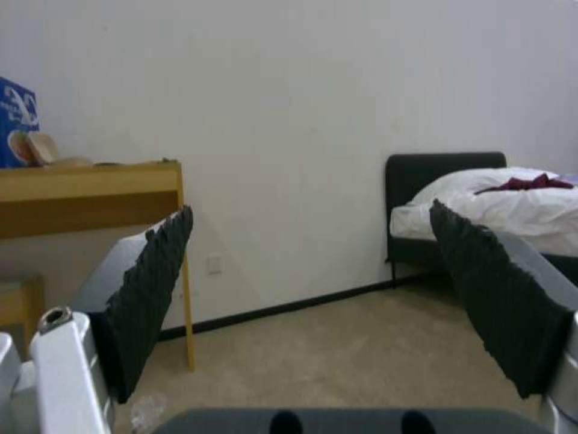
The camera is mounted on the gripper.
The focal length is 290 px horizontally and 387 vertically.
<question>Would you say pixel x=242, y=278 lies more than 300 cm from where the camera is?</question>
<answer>No</answer>
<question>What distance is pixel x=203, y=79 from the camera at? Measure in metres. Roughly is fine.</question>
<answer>Somewhere near 1.90 m.</answer>
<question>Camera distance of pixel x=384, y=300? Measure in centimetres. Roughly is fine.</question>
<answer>Somewhere near 217 cm.</answer>
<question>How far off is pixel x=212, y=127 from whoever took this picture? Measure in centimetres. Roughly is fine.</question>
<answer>It's 193 cm away.</answer>
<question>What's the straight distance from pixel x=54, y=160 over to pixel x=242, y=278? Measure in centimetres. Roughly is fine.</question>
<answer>Somewhere around 115 cm.</answer>
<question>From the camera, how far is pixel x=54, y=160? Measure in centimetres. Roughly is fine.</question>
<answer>148 cm, roughly.</answer>
